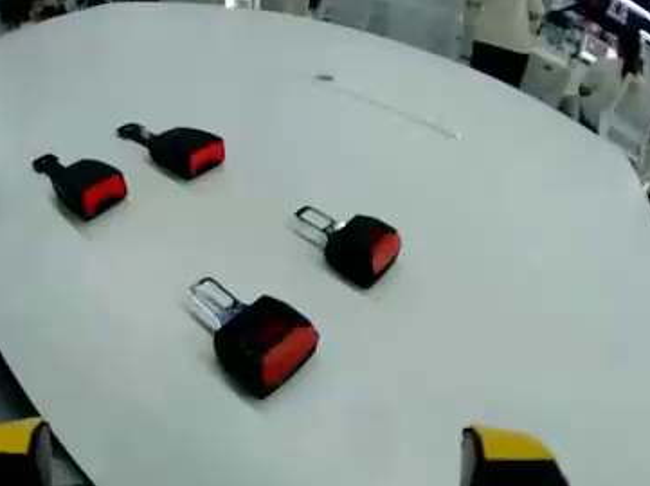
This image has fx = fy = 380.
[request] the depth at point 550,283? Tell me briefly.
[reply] About 0.348 metres from the camera.
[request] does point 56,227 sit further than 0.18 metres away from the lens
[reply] yep
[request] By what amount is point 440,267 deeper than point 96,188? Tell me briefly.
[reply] By about 0.049 metres.
